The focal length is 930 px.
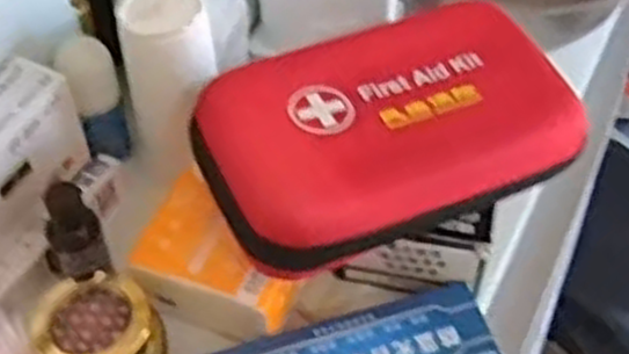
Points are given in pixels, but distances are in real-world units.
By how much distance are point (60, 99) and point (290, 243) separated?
0.562 ft

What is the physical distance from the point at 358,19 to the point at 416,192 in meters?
0.171

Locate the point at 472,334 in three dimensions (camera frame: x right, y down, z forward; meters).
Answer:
(0.086, 0.086, 0.509)

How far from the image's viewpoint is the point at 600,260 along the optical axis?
1.117 meters

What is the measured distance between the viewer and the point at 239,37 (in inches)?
23.19

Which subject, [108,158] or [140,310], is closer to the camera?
[140,310]

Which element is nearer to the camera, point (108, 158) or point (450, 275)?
point (450, 275)

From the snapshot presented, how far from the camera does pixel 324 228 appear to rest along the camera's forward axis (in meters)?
0.461

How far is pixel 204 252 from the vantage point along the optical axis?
510 millimetres

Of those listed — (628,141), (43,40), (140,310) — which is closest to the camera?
(140,310)

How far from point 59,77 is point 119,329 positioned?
150 millimetres

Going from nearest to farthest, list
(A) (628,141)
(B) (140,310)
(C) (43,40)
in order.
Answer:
(B) (140,310)
(C) (43,40)
(A) (628,141)

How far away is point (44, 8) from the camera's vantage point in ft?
1.837

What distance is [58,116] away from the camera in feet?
1.795

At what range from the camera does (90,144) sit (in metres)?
0.585

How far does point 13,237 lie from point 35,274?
0.081 feet

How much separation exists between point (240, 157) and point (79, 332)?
0.396ft

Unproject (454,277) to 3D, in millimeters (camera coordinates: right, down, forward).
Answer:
(80, 57, 529)

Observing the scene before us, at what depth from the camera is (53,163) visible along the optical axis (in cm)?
55.7

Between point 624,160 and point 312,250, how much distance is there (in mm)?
702

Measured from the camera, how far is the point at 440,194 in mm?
476

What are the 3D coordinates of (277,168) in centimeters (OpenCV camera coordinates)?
(-1.9, -0.4, 47.7)
